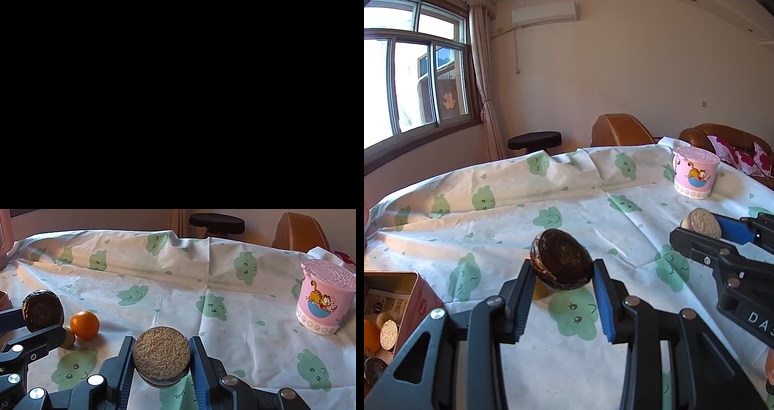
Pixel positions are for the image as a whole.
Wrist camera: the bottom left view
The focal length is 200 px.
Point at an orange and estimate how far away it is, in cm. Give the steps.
Location: (84, 324)
Edge pixels: (78, 312), (92, 338)
Apparent size = sqrt((92 - 78)^2 + (338 - 312)^2) = 30 px
Real size ≈ 3.4 cm
Depth = focal length * real size / apparent size = 200 * 3.4 / 30 = 22.7 cm
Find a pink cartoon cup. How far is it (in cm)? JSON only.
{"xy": [327, 300], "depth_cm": 19.4}
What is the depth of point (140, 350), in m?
0.10
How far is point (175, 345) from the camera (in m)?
0.10
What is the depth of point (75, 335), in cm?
22.8
